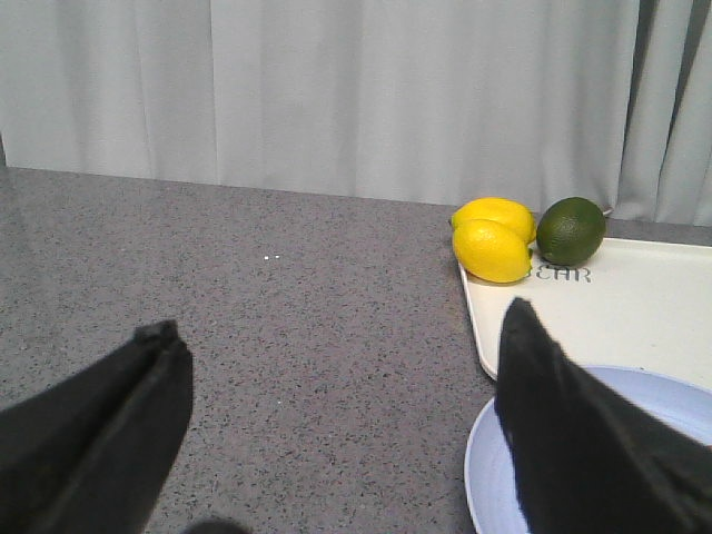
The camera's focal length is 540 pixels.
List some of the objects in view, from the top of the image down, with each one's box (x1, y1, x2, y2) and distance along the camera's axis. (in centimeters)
yellow lemon: [451, 197, 536, 244], 57.6 cm
yellow lemon: [452, 219, 531, 283], 53.1 cm
white cutting board: [461, 238, 712, 388], 54.2 cm
light blue plate: [464, 366, 712, 534], 34.0 cm

